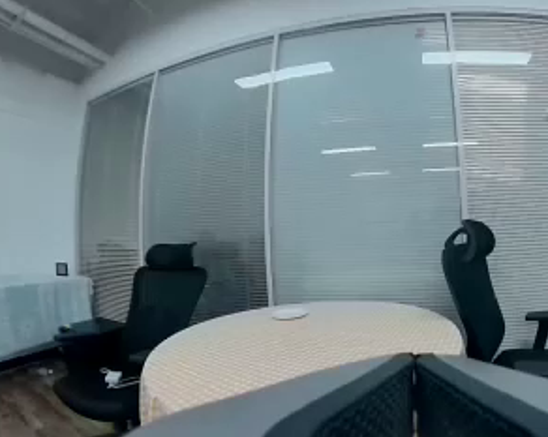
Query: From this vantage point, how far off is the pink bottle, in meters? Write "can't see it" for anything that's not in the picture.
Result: can't see it
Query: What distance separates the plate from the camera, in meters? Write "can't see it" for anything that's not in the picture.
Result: 1.2 m
